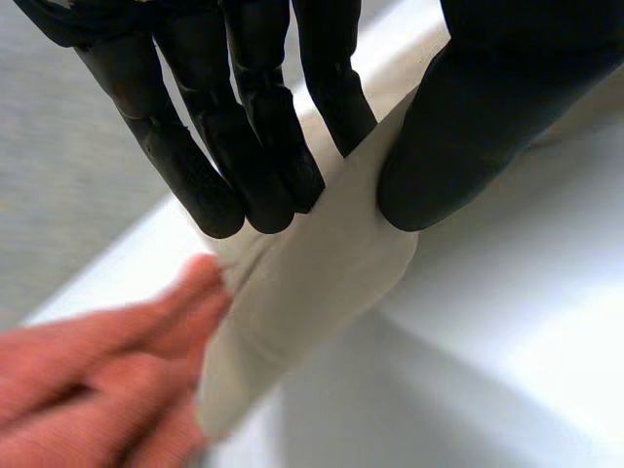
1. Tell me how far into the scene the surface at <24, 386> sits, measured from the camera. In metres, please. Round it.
0.20 metres.
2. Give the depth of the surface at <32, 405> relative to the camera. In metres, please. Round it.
0.20 metres.
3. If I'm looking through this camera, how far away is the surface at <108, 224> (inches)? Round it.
24 inches.
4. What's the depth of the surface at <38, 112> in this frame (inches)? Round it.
21 inches.
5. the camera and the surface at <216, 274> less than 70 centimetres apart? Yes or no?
Yes.
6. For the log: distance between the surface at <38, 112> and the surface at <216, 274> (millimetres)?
432 millimetres.
